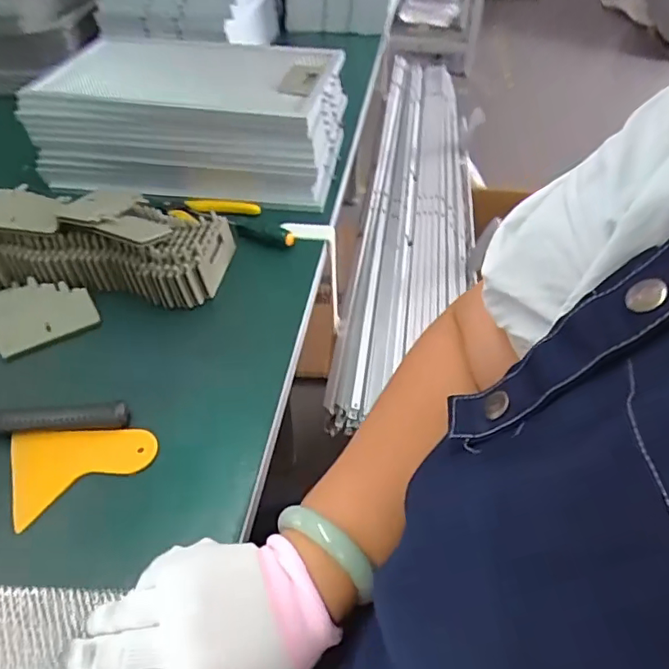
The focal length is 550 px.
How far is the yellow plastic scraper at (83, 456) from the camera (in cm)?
40.9
